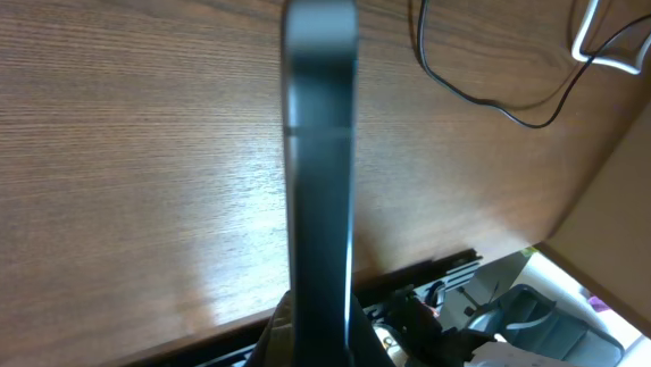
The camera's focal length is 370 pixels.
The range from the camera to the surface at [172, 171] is 255 mm.
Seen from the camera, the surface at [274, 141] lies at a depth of 286 mm.
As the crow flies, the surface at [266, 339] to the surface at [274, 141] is 229 mm.
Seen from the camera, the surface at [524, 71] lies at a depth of 413 mm.
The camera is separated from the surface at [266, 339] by 67 mm.
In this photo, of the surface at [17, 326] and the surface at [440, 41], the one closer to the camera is the surface at [17, 326].
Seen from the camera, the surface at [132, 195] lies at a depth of 250 mm.
